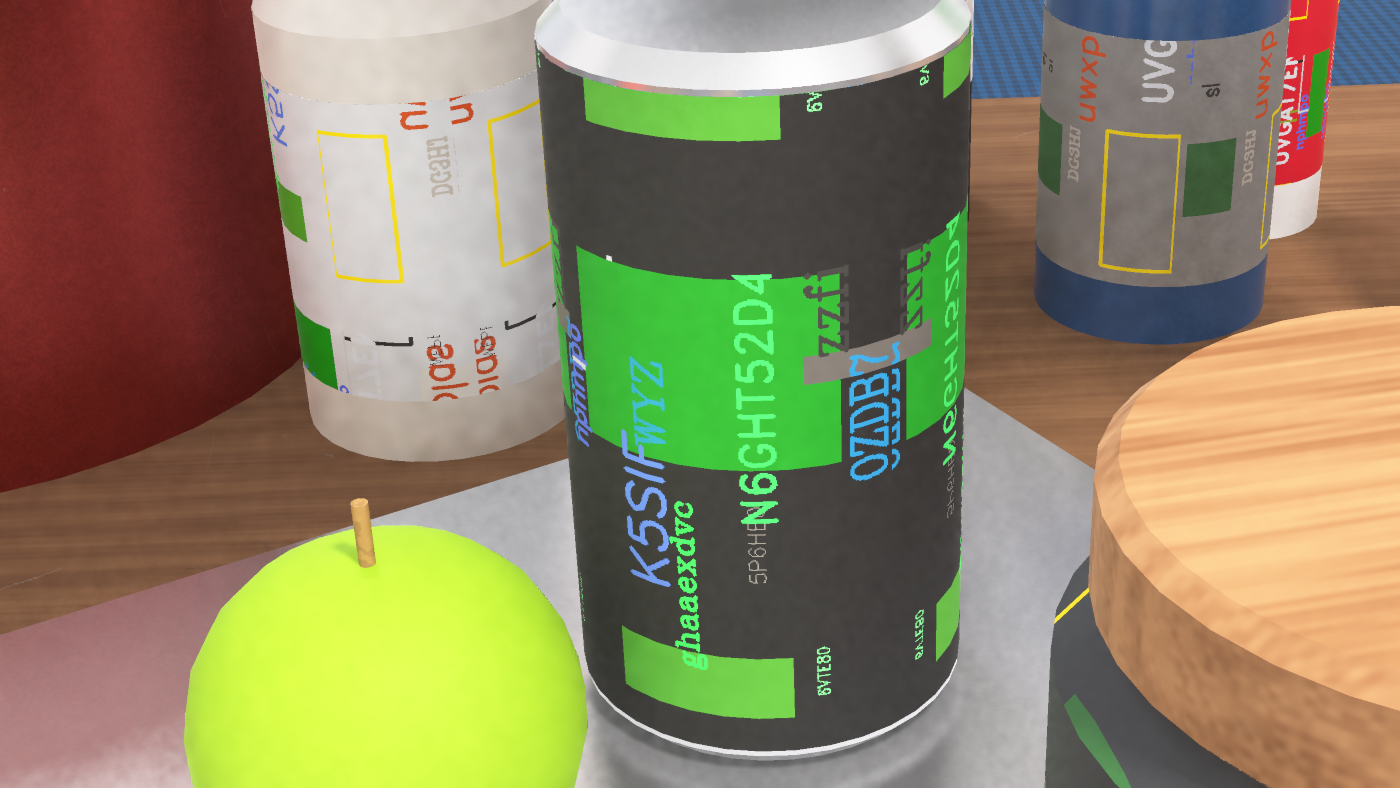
I'd like the distance from the camera to the can at 762,357. A rough figure will do. Reply in plain English. Answer: Looks like 0.30m.
Please give distance of the can at 762,357 from pixel 382,700. A rough figure will do. Reply in plain English. Answer: About 0.07m apart.
Tell me how far into the scene pixel 382,700 sits, measured from the camera. A rough figure will do. Reply in plain English. Answer: Roughly 0.28m from the viewpoint.
How far from the camera would you say pixel 464,395 is? A rough figure will do. Reply in plain English. Answer: Estimated at 0.45m.
